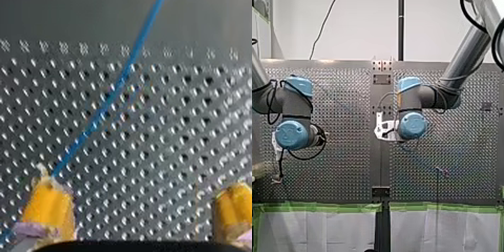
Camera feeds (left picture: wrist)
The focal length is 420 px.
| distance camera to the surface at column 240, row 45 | 0.38 meters |
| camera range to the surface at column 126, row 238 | 0.48 meters |
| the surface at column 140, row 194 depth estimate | 0.45 meters |
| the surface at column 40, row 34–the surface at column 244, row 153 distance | 0.23 meters |
